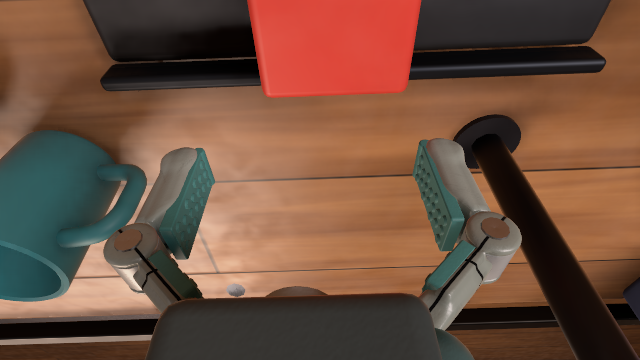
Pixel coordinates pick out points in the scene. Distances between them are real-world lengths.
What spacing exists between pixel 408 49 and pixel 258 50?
0.182ft

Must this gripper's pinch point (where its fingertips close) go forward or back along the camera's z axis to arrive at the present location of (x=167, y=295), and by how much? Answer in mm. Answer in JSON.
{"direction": "back", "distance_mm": 42}

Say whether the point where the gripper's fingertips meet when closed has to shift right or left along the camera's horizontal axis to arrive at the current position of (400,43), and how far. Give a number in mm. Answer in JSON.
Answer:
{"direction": "right", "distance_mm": 32}

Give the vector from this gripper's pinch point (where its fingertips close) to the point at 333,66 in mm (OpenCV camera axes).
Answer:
(8, -36, 13)

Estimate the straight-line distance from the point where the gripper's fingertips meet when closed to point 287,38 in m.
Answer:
0.045

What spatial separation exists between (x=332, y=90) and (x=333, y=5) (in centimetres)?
3.2

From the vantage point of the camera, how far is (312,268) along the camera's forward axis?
0.349 meters

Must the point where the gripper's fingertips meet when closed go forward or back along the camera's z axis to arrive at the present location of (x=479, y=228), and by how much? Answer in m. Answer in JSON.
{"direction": "back", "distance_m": 0.034}

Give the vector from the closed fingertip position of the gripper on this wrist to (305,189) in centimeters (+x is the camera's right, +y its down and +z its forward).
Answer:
(-0.9, 1.5, 14.8)

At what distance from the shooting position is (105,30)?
6.64 inches

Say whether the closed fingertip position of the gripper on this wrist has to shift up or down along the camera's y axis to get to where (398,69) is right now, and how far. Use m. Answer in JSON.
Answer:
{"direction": "up", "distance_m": 0.035}

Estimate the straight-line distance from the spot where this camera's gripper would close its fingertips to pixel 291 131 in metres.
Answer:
0.112

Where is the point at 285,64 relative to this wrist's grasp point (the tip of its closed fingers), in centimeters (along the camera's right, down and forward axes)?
(-1.0, -3.7, 1.2)

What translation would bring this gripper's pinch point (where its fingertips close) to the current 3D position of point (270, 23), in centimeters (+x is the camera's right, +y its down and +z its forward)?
(-1.5, -4.7, 0.1)

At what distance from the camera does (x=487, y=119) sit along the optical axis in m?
0.220

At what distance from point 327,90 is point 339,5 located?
0.032 metres

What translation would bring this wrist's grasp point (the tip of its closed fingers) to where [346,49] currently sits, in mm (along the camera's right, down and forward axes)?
(12, -41, 8)

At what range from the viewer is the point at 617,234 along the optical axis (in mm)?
318

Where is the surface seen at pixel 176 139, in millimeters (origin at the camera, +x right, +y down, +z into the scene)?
(-95, -27, 231)

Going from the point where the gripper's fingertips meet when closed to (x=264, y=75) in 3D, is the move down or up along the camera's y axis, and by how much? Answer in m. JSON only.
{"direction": "up", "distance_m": 0.033}
